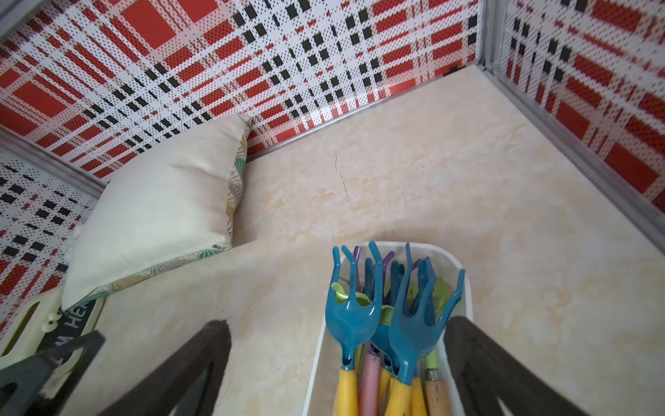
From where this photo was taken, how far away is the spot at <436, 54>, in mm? roughly 581 mm
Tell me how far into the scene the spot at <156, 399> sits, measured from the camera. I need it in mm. roughly 64 mm
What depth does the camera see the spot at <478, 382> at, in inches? roughly 3 in
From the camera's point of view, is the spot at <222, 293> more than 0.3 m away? yes
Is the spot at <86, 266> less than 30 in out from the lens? yes
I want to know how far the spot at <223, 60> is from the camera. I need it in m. roughly 0.56 m
